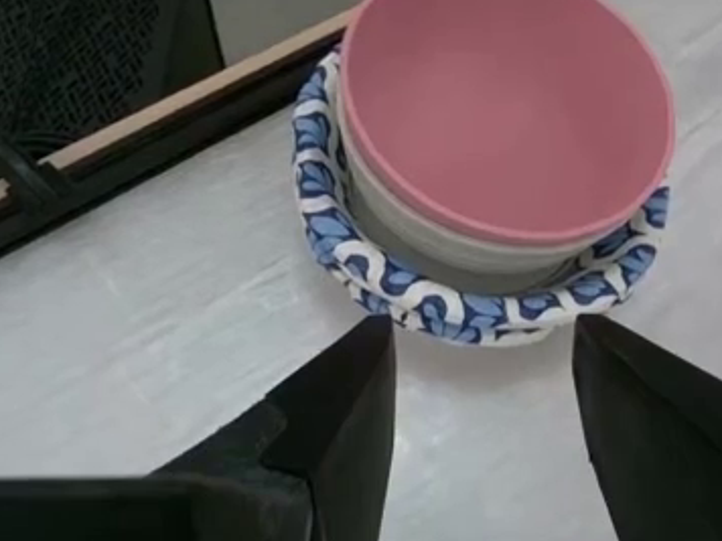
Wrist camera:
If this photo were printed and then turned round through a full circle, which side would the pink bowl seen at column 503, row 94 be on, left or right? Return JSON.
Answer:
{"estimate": "right"}
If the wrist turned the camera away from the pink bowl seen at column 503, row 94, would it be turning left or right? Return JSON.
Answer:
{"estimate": "left"}
